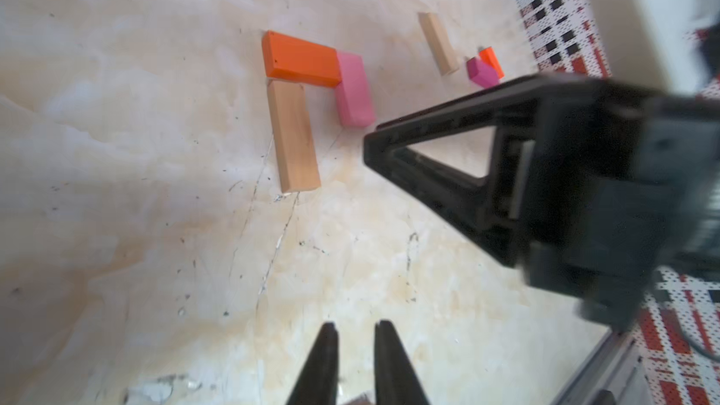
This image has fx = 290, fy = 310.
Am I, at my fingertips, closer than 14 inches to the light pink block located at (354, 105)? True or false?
True
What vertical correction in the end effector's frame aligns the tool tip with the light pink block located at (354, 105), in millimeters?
The up/down offset of the light pink block located at (354, 105) from the tool axis, in the gripper's own frame, is 25 millimeters up.
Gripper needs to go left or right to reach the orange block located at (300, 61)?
With respect to the fingers, the orange block located at (300, 61) is located on the left.
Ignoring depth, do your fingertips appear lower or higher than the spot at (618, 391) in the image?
In the image, the fingertips appear higher than the spot at (618, 391).
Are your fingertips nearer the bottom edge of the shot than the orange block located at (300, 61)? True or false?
True.
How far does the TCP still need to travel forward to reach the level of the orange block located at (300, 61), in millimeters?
Projected onto the approach axis, the distance from the fingertips to the orange block located at (300, 61) comes to 174 millimeters.
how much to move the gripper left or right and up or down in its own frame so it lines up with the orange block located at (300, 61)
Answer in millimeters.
To center the orange block located at (300, 61) on the tool axis, the gripper moves 42 millimeters left and 60 millimeters up.
